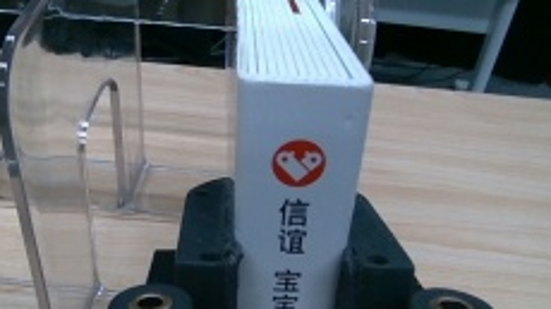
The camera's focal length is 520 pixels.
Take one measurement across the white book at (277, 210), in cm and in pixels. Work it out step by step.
Physical size ≈ 1.6 cm
Edge pixels: (237, 210), (352, 211)
Apparent size = √((352 - 237)² + (211 - 210)²) = 115 px
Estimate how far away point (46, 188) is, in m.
0.152
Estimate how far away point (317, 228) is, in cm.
7.5
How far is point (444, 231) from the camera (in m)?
0.269
